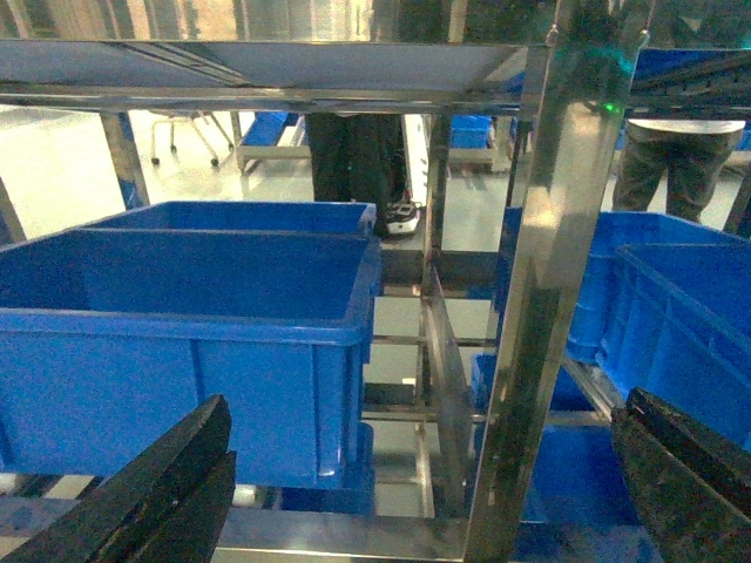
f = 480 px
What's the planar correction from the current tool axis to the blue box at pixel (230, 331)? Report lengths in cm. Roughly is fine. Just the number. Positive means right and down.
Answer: -13, 14
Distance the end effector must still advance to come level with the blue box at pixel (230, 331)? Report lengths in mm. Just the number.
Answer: 226
